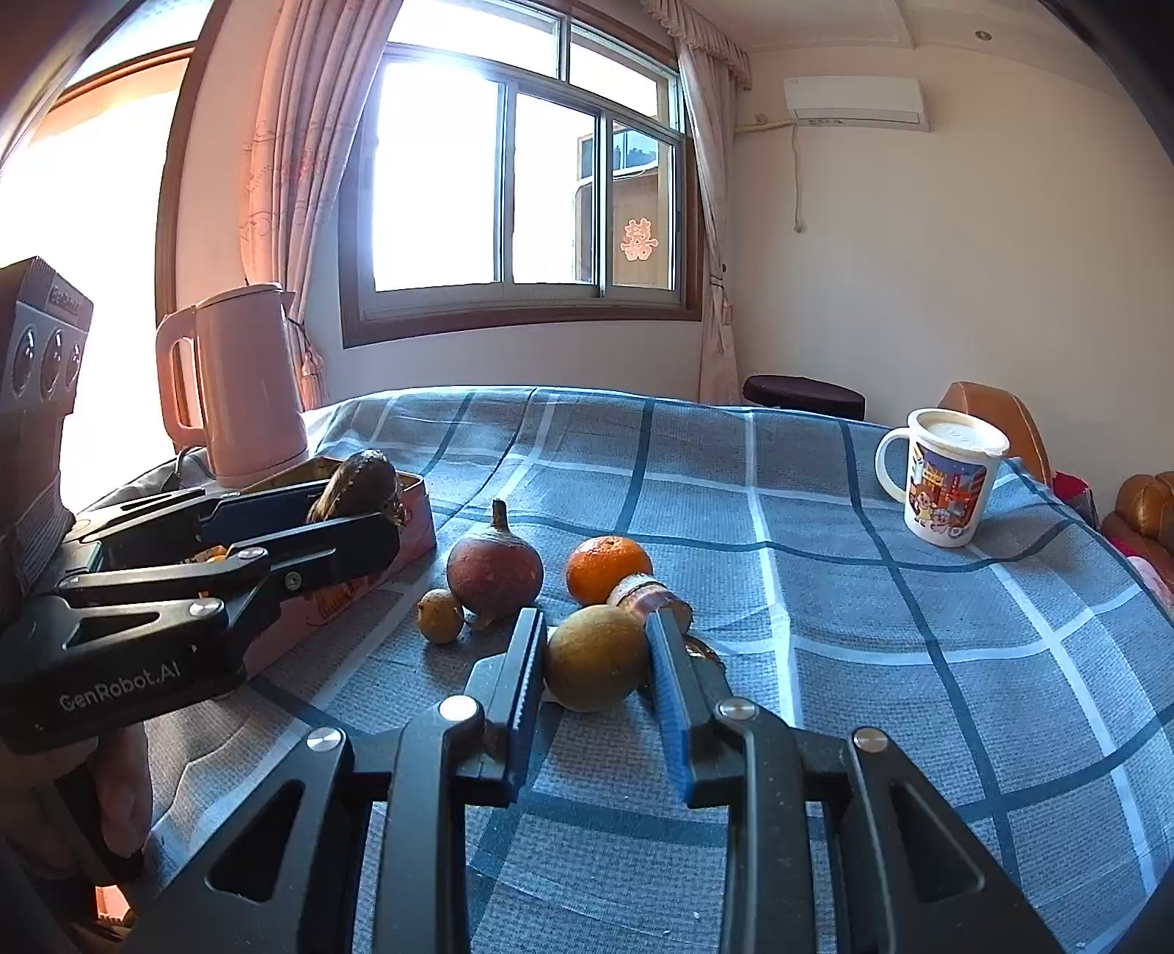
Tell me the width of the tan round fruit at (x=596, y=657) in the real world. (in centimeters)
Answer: 2.8 centimeters
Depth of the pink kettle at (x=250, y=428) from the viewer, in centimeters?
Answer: 40.0 centimeters
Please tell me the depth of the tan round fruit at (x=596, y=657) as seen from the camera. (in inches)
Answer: 4.1 inches
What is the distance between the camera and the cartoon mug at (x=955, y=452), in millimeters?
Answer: 257 millimeters
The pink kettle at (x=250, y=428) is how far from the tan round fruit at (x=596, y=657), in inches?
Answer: 19.9 inches
